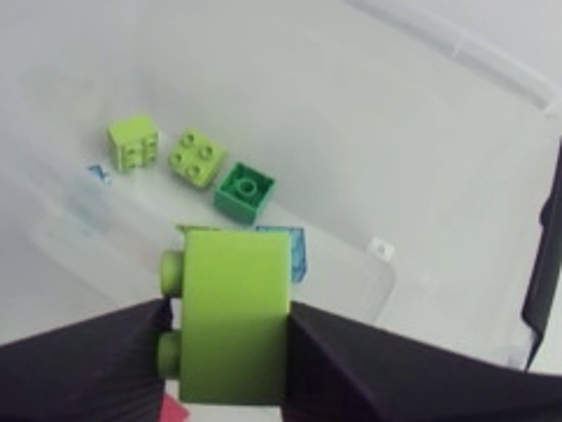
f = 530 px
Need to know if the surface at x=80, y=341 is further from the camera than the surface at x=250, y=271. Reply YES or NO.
NO.
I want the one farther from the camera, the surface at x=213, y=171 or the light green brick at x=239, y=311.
The surface at x=213, y=171.
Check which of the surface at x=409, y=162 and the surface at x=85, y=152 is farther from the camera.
The surface at x=85, y=152.
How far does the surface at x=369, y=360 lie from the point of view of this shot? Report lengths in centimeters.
6.4 cm.
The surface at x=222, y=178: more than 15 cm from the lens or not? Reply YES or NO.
YES.
